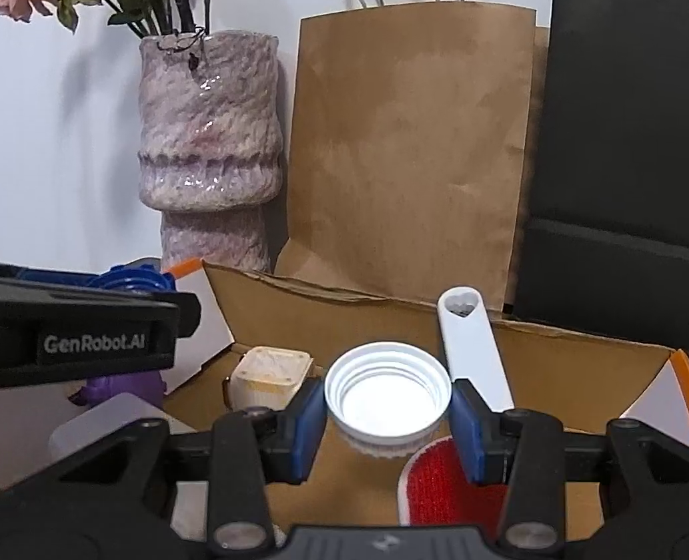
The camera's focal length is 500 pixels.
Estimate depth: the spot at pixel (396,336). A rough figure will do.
31 cm

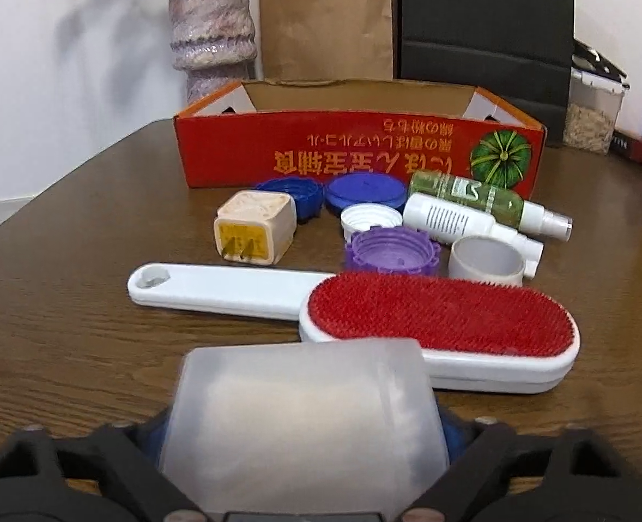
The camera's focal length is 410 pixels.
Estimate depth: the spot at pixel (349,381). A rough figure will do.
12 cm

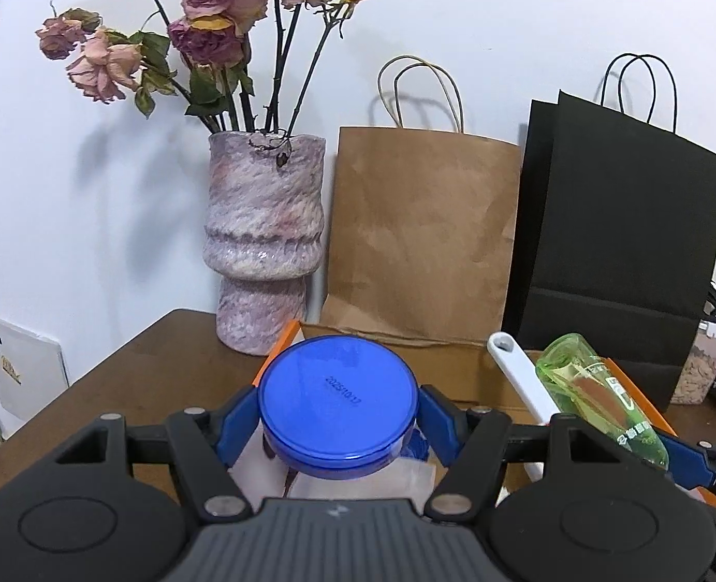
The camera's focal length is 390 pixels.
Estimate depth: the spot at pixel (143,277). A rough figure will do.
55 cm

